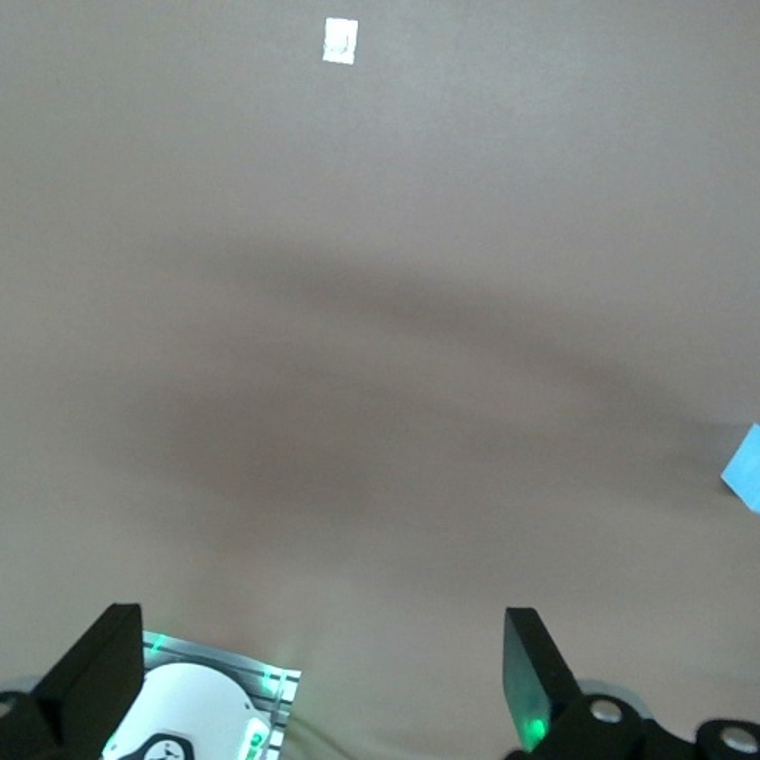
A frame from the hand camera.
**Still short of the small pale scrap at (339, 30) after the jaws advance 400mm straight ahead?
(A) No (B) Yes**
A

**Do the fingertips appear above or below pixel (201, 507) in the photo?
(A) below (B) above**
A

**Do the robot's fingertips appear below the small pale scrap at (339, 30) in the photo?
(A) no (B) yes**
B

